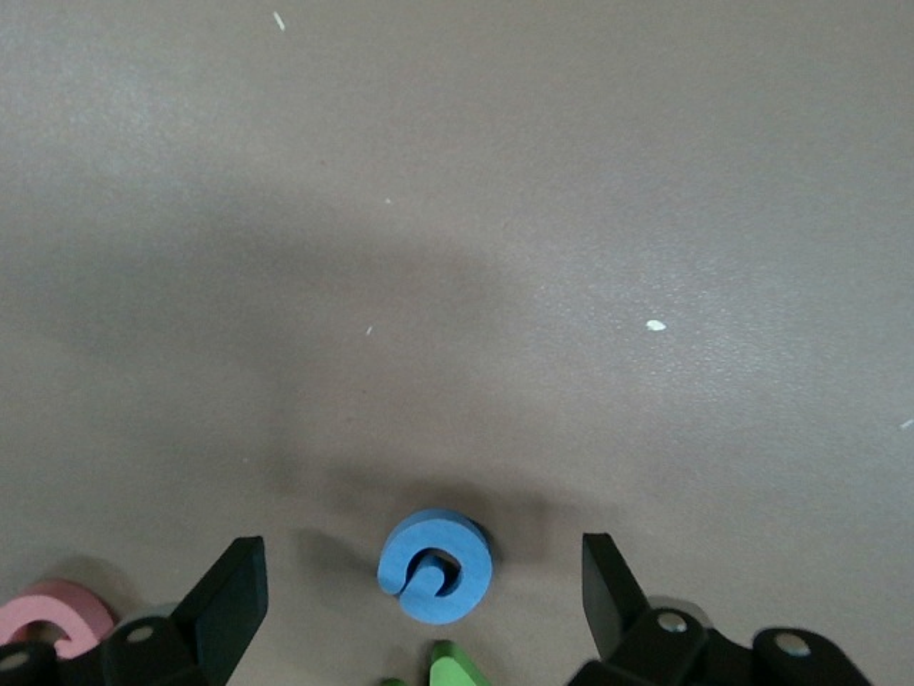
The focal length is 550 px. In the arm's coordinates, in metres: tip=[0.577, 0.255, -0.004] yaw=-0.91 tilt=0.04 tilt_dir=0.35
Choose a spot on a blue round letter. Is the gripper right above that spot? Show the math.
Blue round letter: pixel (434, 568)
Going straight down, the gripper lands at: (424, 546)
Gap right in the image: about 0.003 m
Gap up in the image: about -0.002 m
Image right, in the arm's axes = (cos(yaw), sin(yaw)) = (cos(-0.91), sin(-0.91)) = (0.614, -0.790)
Image up, in the arm's axes = (-sin(yaw), cos(yaw)) = (0.790, 0.614)
Move = gap right * image right + gap up * image up = 0.003 * (0.614, -0.790) + (-0.002) * (0.790, 0.614) = (0.000, -0.004) m
Goal = tip + move = (0.577, 0.255) + (0.000, -0.004) = (0.577, 0.251) m
Distance to move = sqrt(0.000^2 + (-0.004)^2) = 0.004 m
Lined up (within 0.02 m)? 0.004 < 0.02, so yes
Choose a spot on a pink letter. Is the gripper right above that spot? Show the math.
Pink letter: pixel (62, 613)
Going straight down, the gripper lands at: (424, 546)
Gap right in the image: about -0.103 m
Gap up in the image: about -0.014 m
Image right, in the arm's axes = (cos(yaw), sin(yaw)) = (cos(-0.91), sin(-0.91)) = (0.614, -0.790)
Image up, in the arm's axes = (-sin(yaw), cos(yaw)) = (0.790, 0.614)
Move = gap right * image right + gap up * image up = -0.103 * (0.614, -0.790) + (-0.014) * (0.790, 0.614) = (-0.074, 0.073) m
Goal = tip + move = (0.577, 0.255) + (-0.074, 0.073) = (0.503, 0.328) m
Distance to move = sqrt((-0.074)^2 + 0.073^2) = 0.104 m
Lined up (within 0.02 m)? 0.104 >= 0.02, so no
